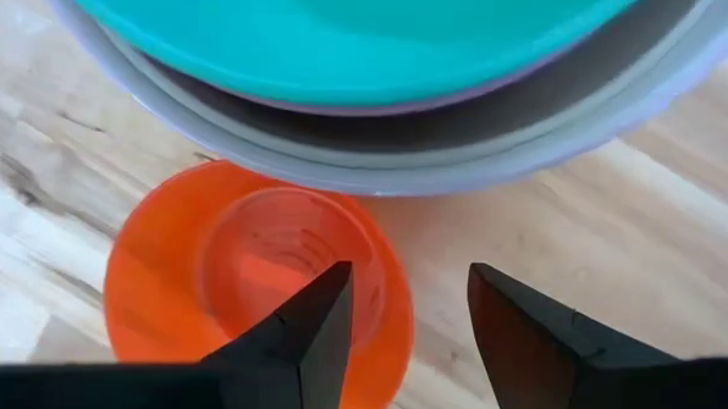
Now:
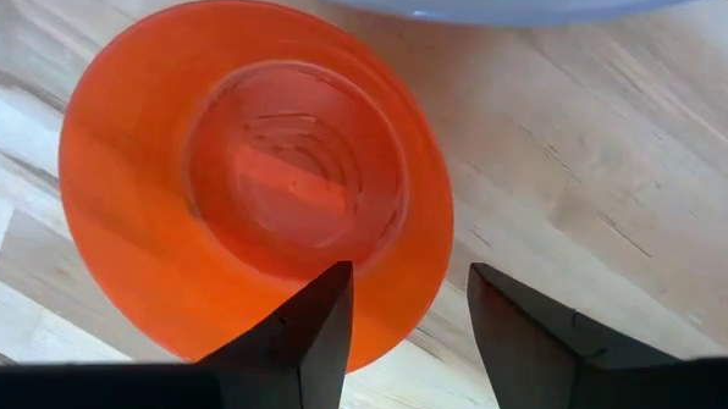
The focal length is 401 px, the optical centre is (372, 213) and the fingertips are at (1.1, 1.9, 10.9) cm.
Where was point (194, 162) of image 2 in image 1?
[206, 269]
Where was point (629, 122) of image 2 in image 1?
[557, 223]
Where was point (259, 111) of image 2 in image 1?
[259, 226]
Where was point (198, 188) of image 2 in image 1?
[208, 290]
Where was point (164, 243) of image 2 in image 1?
[179, 338]
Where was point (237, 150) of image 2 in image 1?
[242, 258]
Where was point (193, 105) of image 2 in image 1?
[208, 225]
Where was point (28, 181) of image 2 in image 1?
[67, 290]
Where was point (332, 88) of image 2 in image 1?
[318, 205]
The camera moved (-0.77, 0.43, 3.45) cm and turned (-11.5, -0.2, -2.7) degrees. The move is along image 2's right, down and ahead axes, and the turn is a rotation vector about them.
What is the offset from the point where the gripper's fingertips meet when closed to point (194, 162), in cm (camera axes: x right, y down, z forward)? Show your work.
Match in image 1: (206, 269)
Lens distortion: small
Without the rotation = (206, 269) rotated by (11.5, 0.2, 2.7) degrees = (208, 180)
Shift in y = 180 − 162 = 18 px
Pixels from centre = 180 − 213 = -33 px
Depth = (focal length × move down − pixels from centre × move ahead) / shift = (401 × 0.43 − (-33) × 3.45) / 18 = (172.43 − (-113.85)) / 18 = 286.28 / 18 = 15.9 cm
Right of the camera = (x − centre x) × depth / focal length = (194 − 372) × 15.9 / 401 = -7.1 cm
Down from the camera = (y − centre y) × depth / focal length = (162 − 213) × 15.9 / 401 = -2.0 cm
Offset = (right, down, depth) − fingertips = (-7.1, -2.0, 15.9) − (1.1, 1.9, 10.9) = (-8.2, -3.9, 5.0) cm
Is that point where the fingertips would close? no
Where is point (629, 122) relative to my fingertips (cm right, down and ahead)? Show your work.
Match in image 1: (557, 223)
Lens distortion: small
Without the rotation = (557, 223) rotated by (11.5, 0.2, 2.7) degrees = (562, 151)
Shift in x = 562 − 629 = -67 px
Pixels from centre = 562 − 372 = 190 px
Depth = (focal length × move right − pixels from centre × move ahead) / shift = (401 × (-0.77) − 190 × 3.45) / (-67) = (-308.77 − 655.5) / (-67) = -964.27 / (-67) = 14.4 cm
Right of the camera ≈ 9.4 cm
Down from the camera ≈ -3.3 cm
Offset = (right, down, depth) − fingertips = (9.4, -3.3, 14.4) − (1.1, 1.9, 10.9) = (8.3, -5.2, 3.5) cm
Is that point where the fingertips would close? no
